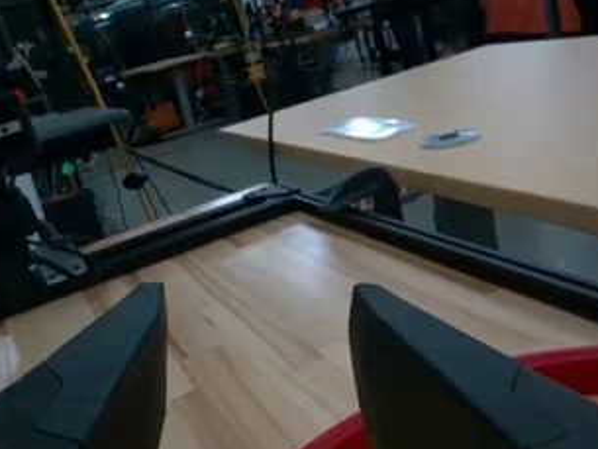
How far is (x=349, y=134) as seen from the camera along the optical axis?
102.7cm

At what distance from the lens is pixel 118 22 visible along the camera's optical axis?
5527 mm

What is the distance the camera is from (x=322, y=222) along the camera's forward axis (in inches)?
30.73

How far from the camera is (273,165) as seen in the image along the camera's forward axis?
3.620ft

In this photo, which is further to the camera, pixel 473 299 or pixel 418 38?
pixel 418 38

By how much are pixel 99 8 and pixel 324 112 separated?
192.92 inches

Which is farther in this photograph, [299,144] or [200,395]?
[299,144]

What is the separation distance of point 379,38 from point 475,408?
4.950m

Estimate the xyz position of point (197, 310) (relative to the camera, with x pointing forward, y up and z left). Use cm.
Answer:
(61.1, -8.3, 10.0)

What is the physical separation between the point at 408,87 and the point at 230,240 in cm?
67.1

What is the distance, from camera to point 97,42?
5492mm

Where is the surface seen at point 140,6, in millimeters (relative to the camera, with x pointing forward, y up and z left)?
(5547, 1970, 1435)

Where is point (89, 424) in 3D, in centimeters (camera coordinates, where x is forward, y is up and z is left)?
(6.0, -1.9, 2.0)

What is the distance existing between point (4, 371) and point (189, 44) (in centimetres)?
546.9

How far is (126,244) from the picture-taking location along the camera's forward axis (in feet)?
2.645

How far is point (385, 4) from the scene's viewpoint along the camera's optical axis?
465.1 centimetres

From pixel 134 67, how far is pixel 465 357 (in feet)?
19.364

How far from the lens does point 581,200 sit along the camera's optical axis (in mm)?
576

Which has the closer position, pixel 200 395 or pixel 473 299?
pixel 200 395

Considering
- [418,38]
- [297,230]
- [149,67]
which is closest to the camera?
[297,230]

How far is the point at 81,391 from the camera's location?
0.215 ft

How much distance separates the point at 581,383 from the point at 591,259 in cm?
33.7

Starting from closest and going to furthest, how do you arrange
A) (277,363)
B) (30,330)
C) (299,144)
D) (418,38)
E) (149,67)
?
1. (277,363)
2. (30,330)
3. (299,144)
4. (418,38)
5. (149,67)
